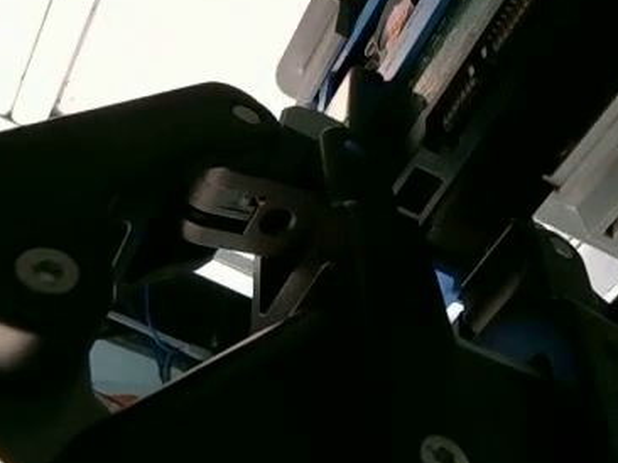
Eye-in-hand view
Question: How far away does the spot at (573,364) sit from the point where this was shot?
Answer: Close to 9.0cm.

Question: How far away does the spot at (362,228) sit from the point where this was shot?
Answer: Close to 9.3cm.

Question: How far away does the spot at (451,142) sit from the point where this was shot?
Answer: Close to 11.6cm.

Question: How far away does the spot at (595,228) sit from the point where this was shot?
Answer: Close to 28.2cm.

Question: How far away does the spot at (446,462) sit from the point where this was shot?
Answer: Close to 6.6cm.

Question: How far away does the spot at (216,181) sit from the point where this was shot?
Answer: Close to 10.6cm.

